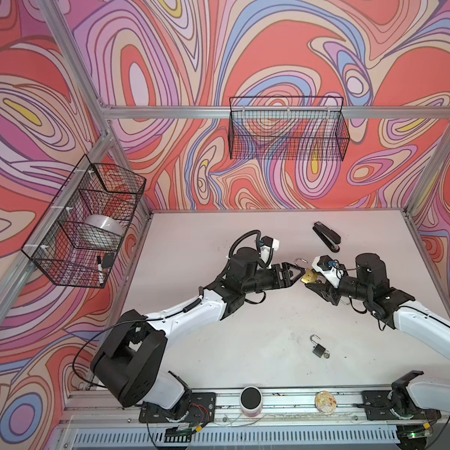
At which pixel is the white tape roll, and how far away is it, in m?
(105, 231), 0.708 m
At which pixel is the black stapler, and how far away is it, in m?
(332, 239), 1.084 m
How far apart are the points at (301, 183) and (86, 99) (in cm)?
80.8
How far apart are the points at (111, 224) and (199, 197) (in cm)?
51.0
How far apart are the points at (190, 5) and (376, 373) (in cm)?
116.6
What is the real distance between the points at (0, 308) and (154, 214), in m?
0.744
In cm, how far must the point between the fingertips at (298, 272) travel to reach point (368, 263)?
21.5
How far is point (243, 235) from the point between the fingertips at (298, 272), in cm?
24.7
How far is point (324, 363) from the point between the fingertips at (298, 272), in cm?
28.7
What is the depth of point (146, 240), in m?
1.134
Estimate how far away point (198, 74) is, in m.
0.862
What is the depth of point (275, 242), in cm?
77.5
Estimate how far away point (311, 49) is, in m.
0.824
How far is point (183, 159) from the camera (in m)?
1.083
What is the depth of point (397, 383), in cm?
67.1
